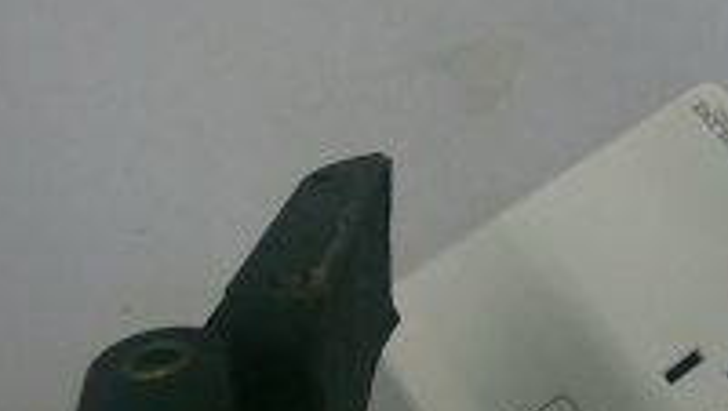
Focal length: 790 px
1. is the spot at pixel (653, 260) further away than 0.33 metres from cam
No
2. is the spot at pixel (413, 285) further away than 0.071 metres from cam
Yes
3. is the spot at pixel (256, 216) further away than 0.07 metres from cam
Yes
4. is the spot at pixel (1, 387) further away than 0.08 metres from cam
Yes
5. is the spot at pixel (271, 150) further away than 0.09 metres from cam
Yes
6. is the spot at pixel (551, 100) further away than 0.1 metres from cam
Yes
